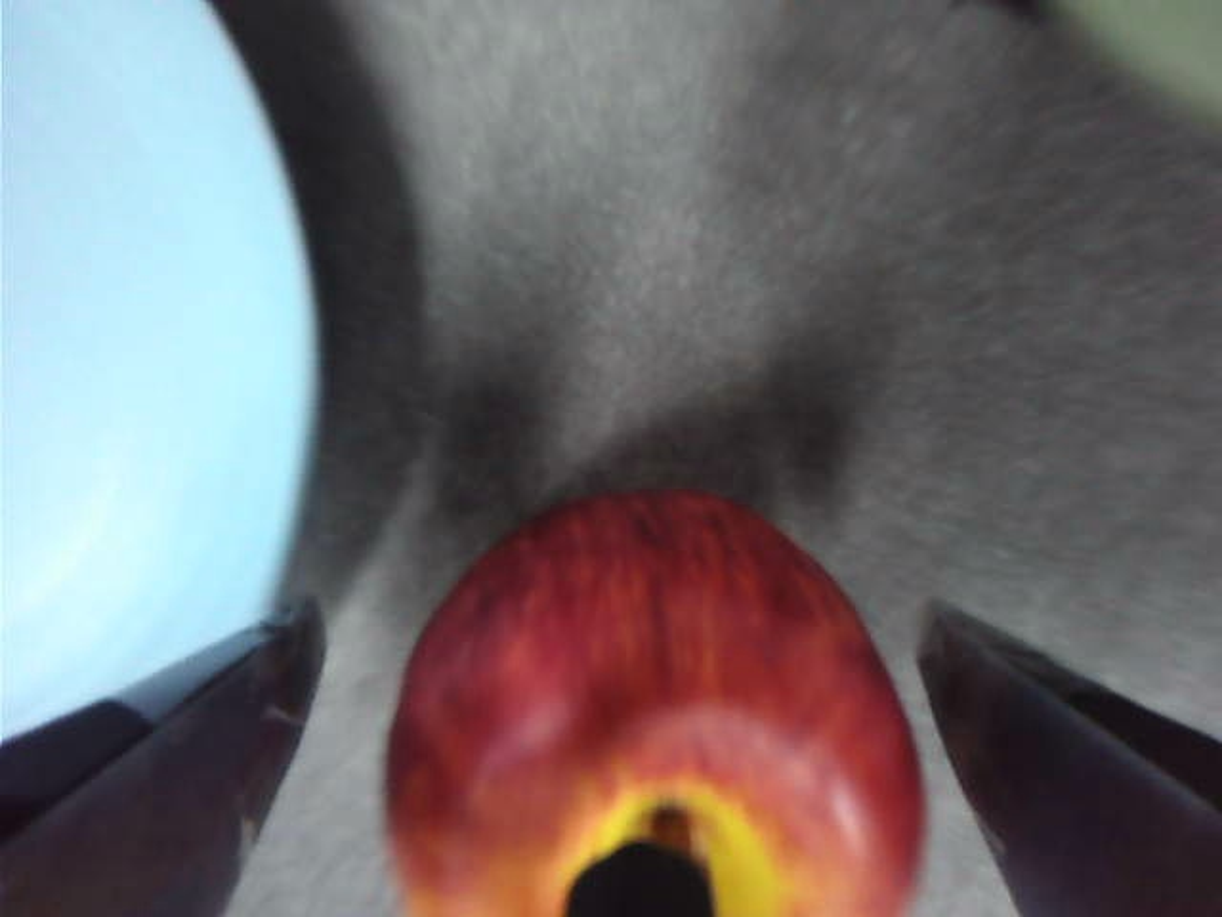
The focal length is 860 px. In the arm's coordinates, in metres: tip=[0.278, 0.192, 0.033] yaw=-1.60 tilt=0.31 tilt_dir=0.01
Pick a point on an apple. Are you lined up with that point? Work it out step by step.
Apple: pixel (659, 707)
Where the gripper would land: (625, 622)
Offset right in the image: about 0.003 m
Offset up in the image: about 0.002 m
Image right, in the arm's axes = (cos(yaw), sin(yaw)) = (cos(-1.60), sin(-1.60)) = (-0.029, -1.000)
Image up, in the arm's axes = (-sin(yaw), cos(yaw)) = (1.000, -0.029)
Move = offset right * image right + offset up * image up = 0.003 * (-0.029, -1.000) + 0.002 * (1.000, -0.029) = (0.002, -0.003) m
Goal = tip + move = (0.278, 0.192) + (0.002, -0.003) = (0.280, 0.189) m
Distance to move = sqrt(0.002^2 + (-0.003)^2) = 0.004 m
Lined up (within 0.02 m)? 0.004 < 0.02, so yes
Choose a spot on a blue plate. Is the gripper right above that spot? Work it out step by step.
Blue plate: pixel (136, 342)
Where the gripper would land: (625, 622)
Offset right in the image: about -0.084 m
Offset up in the image: about 0.044 m
Image right, in the arm's axes = (cos(yaw), sin(yaw)) = (cos(-1.60), sin(-1.60)) = (-0.029, -1.000)
Image up, in the arm's axes = (-sin(yaw), cos(yaw)) = (1.000, -0.029)
Move = offset right * image right + offset up * image up = -0.084 * (-0.029, -1.000) + 0.044 * (1.000, -0.029) = (0.046, 0.083) m
Goal = tip + move = (0.278, 0.192) + (0.046, 0.083) = (0.324, 0.275) m
Distance to move = sqrt(0.046^2 + 0.083^2) = 0.095 m
Lined up (within 0.02 m)? 0.095 >= 0.02, so no
